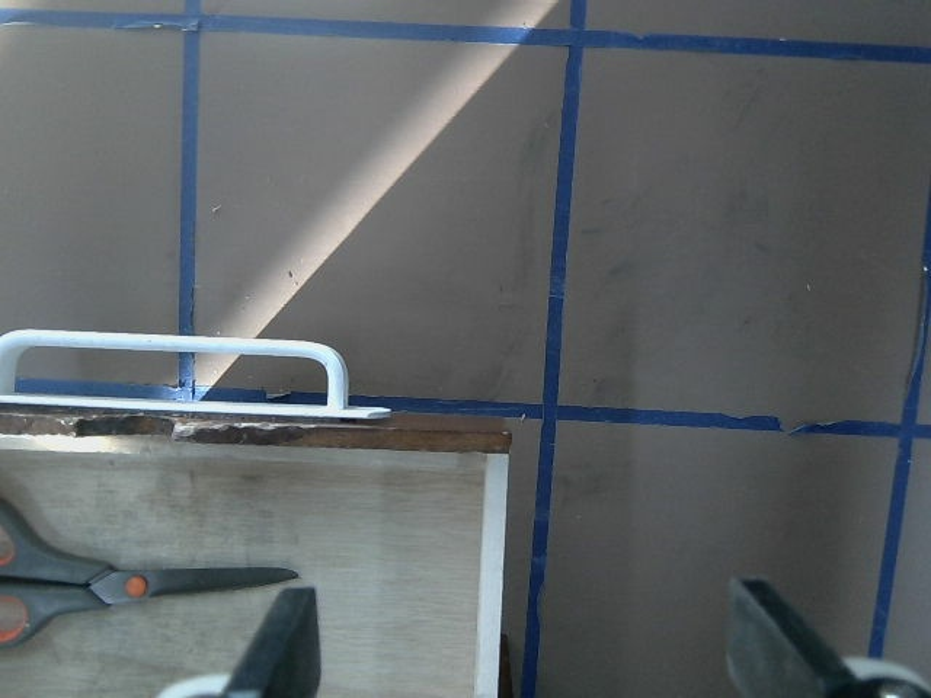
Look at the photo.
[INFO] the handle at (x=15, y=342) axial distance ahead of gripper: 5.8 inches
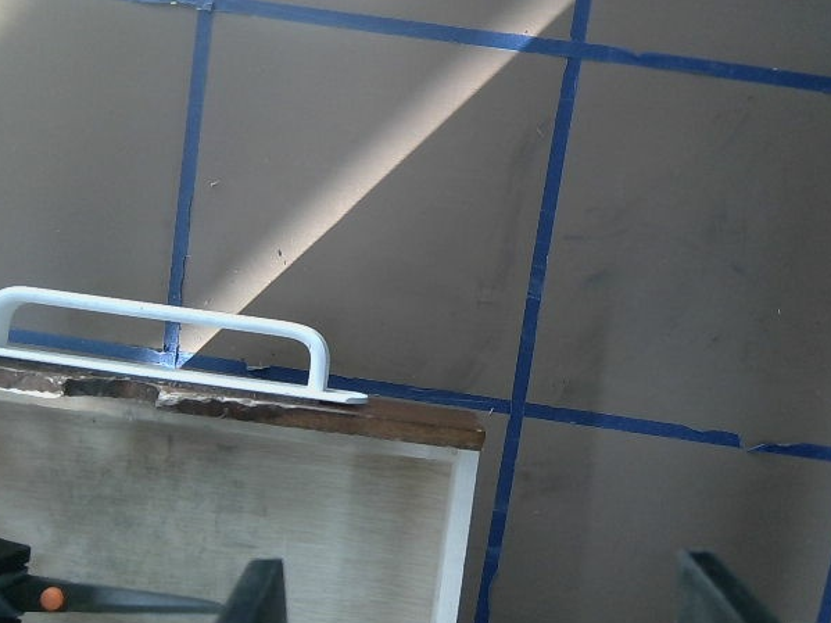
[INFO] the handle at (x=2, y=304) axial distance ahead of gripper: 5.7 inches
